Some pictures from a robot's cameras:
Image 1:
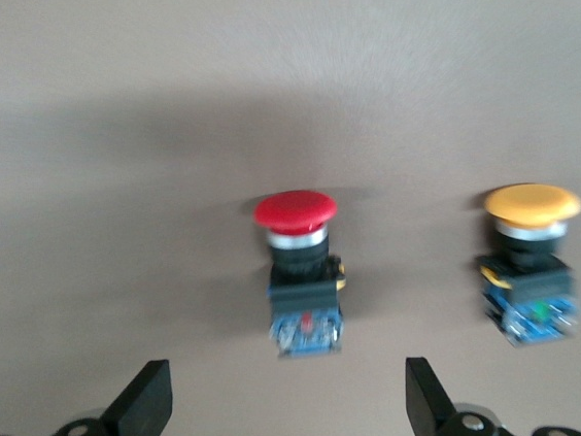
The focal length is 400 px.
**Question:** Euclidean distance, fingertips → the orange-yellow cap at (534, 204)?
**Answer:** The gap is 134mm.

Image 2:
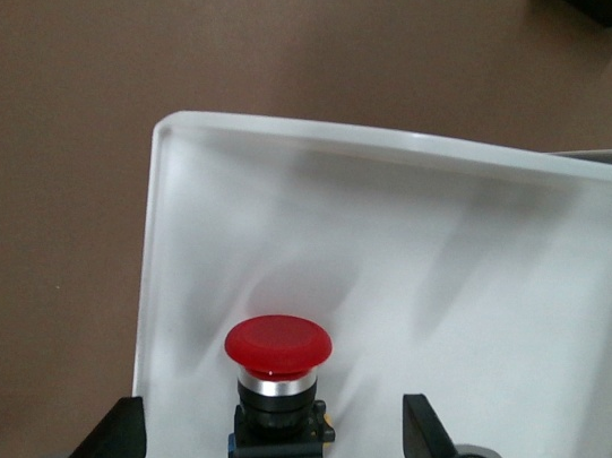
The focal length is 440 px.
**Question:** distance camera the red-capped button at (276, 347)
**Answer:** Around 162mm.

